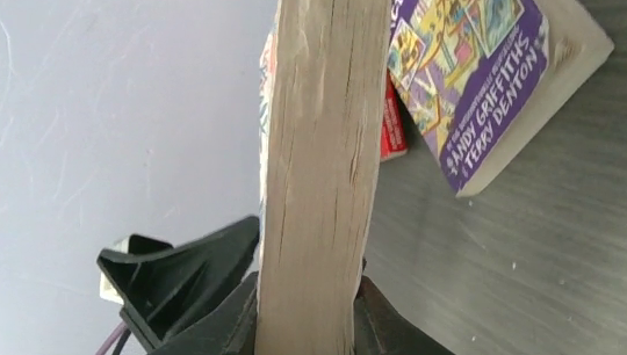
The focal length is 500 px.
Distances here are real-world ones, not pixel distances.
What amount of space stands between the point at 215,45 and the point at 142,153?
149 mm

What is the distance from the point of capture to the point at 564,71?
0.867 ft

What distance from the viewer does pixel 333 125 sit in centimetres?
13.5

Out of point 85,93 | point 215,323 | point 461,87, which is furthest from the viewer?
point 85,93

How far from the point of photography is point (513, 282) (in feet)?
1.08

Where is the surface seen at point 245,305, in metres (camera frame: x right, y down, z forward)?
(-0.015, 0.029, 0.110)

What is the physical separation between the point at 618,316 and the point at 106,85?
1.671ft

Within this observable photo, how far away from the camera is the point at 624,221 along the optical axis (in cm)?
26.3

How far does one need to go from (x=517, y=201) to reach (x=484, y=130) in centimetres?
5.3

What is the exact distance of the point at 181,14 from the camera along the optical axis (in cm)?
56.4

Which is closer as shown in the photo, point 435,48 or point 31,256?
point 435,48

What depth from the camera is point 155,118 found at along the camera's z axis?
57.9 cm

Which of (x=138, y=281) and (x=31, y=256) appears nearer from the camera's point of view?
(x=138, y=281)

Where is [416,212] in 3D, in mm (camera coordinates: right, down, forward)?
(86, 30, 421)

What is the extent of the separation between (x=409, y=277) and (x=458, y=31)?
0.21 meters

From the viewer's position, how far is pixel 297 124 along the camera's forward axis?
13.5 cm

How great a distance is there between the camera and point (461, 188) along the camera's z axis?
34.0cm

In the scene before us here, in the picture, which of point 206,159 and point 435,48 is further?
point 206,159

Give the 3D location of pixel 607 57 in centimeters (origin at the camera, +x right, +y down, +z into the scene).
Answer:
(15.5, -6.3, 26.8)

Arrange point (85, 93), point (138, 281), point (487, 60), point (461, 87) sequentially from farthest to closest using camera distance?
point (85, 93)
point (461, 87)
point (487, 60)
point (138, 281)

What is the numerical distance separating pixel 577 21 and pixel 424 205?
18.5 cm

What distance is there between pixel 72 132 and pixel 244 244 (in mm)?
372

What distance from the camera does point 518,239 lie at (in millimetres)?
327
